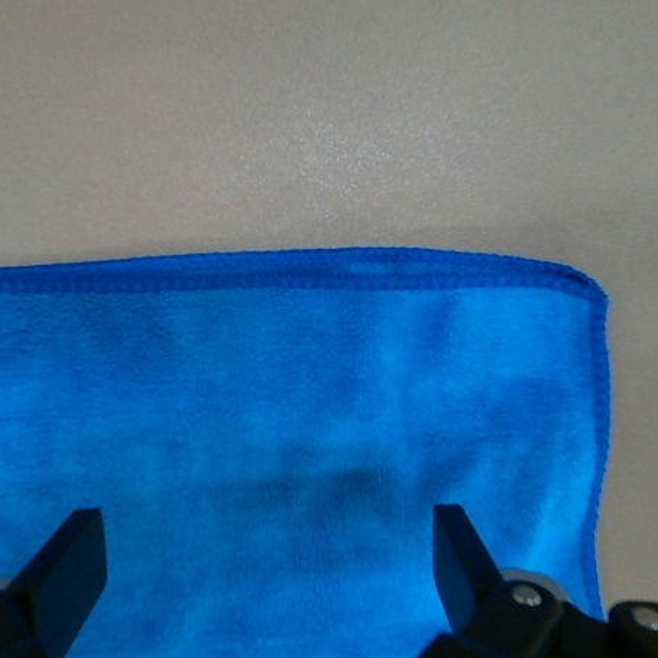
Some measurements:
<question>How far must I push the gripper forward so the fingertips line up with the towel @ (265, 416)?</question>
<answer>About 0.019 m, forward only.</answer>
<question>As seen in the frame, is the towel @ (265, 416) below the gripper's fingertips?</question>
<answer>No.</answer>
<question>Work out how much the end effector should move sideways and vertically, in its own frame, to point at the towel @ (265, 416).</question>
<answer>Shift 0.002 m left and 0.025 m up.</answer>
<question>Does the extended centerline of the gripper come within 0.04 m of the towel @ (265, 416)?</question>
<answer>yes</answer>
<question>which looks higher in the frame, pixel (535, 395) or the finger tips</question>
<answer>Pixel (535, 395) is higher in the frame.</answer>
